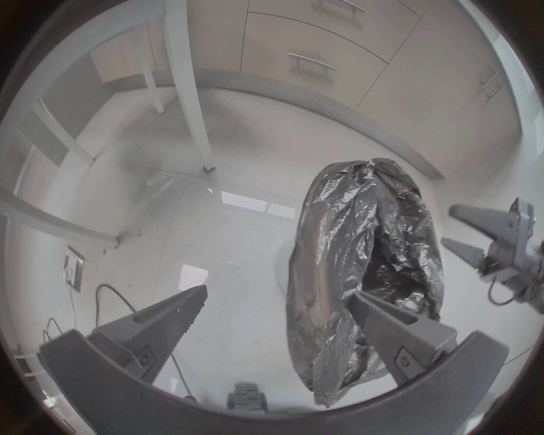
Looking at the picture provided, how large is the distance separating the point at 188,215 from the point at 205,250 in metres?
0.10

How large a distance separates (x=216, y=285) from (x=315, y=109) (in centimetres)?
74.8

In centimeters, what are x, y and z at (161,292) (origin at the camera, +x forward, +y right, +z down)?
(26.5, -25.7, 17.4)

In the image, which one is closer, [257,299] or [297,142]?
[257,299]

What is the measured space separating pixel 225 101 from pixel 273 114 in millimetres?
204

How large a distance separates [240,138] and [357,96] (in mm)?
459

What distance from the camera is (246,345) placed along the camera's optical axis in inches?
10.55

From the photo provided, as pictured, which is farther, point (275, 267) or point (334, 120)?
point (334, 120)

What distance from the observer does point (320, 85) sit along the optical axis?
0.40 metres

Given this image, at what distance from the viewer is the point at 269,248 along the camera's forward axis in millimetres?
347

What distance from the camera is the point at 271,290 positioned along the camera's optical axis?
0.32 meters

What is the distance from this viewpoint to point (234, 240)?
0.34 meters

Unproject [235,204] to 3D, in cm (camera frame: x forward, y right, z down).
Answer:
(36.3, -9.3, -3.2)

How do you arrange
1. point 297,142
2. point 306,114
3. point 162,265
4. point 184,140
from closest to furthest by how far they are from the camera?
point 162,265 < point 184,140 < point 297,142 < point 306,114

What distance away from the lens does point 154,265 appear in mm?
280

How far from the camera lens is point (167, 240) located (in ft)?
1.00

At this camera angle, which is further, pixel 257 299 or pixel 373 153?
pixel 373 153

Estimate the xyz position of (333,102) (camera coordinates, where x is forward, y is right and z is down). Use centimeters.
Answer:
(46.4, 24.3, -46.1)

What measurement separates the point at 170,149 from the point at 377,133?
0.86 m

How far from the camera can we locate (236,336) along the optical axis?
271mm

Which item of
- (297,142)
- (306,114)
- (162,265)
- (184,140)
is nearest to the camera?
(162,265)

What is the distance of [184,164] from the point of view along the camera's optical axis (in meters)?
0.37

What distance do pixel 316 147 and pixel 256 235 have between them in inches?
14.89
